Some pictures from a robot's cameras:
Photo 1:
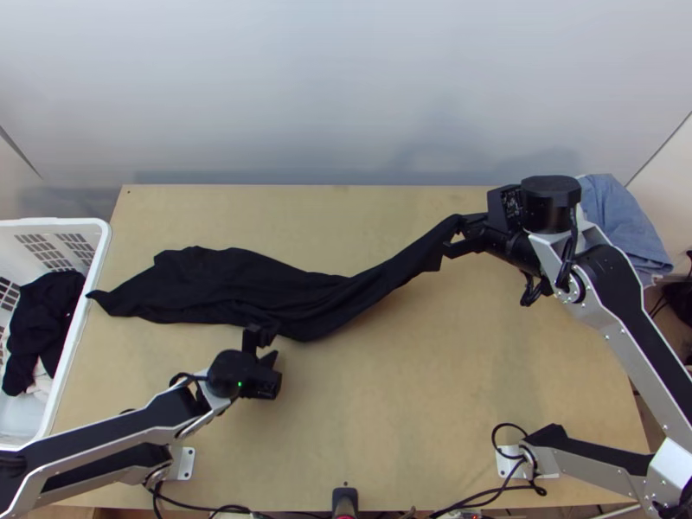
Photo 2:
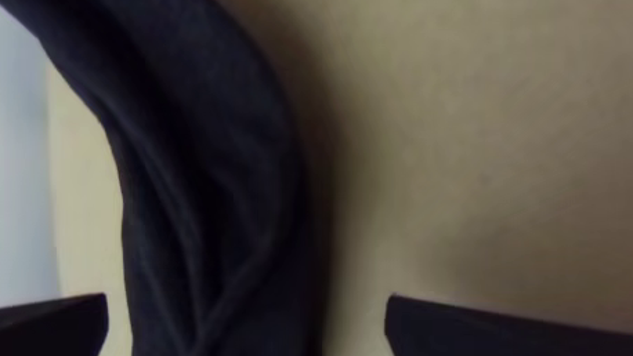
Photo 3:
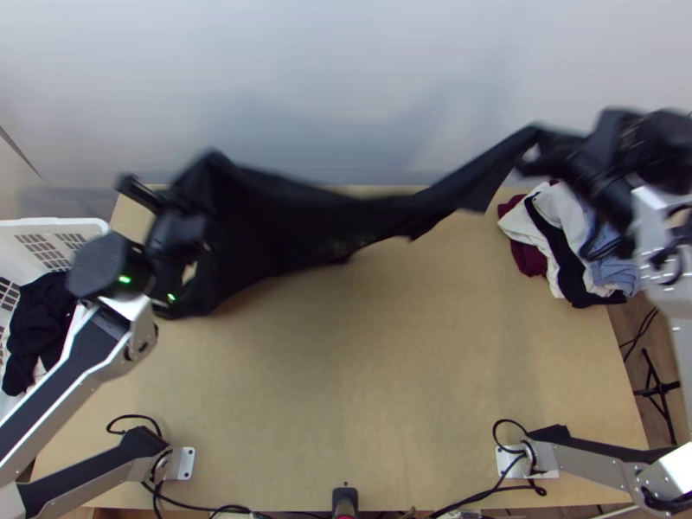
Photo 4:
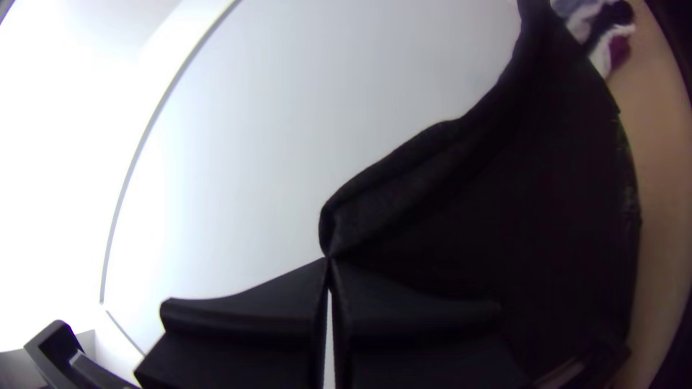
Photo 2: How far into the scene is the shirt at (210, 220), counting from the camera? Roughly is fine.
~175 mm
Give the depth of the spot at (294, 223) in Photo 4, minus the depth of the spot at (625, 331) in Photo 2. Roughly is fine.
495 mm
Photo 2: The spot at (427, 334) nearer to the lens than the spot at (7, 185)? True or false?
True
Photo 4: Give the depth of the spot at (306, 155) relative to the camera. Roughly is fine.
~599 mm
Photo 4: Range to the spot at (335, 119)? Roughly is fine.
~599 mm
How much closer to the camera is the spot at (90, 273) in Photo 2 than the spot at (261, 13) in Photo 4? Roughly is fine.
308 mm
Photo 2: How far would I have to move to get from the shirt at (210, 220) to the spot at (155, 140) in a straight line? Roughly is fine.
~36 mm
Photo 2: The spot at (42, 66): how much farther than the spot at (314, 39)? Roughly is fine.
~476 mm
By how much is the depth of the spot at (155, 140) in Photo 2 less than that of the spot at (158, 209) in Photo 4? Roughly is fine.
488 mm
